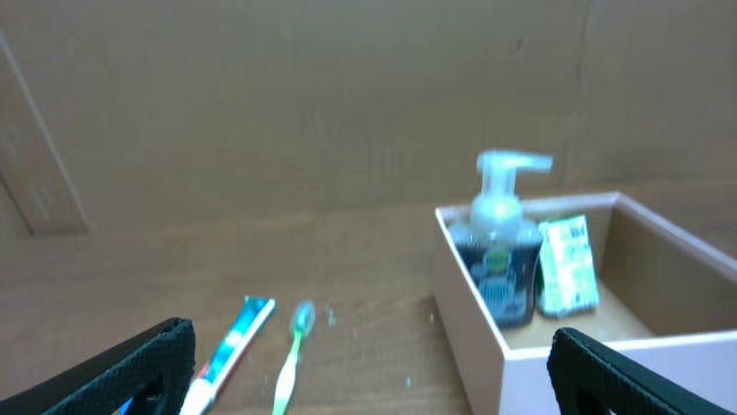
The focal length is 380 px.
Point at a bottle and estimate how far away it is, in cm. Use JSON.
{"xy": [500, 251], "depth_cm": 31.8}
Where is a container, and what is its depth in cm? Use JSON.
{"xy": [663, 316], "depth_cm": 32.0}
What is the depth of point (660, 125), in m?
0.616
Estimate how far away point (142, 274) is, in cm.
49.3
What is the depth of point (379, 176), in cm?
62.0
